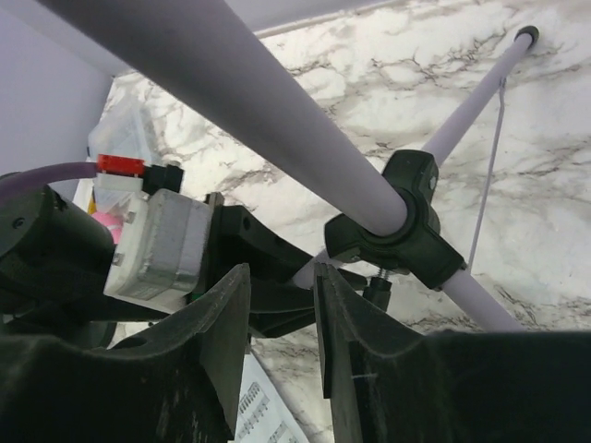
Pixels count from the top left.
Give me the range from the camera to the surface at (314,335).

About 39.9 cm

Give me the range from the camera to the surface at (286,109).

About 8.1 cm

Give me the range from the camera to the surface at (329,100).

About 47.6 cm

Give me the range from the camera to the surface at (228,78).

About 6.8 cm

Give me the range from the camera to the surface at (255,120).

About 7.8 cm

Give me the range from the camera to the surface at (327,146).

About 9.5 cm

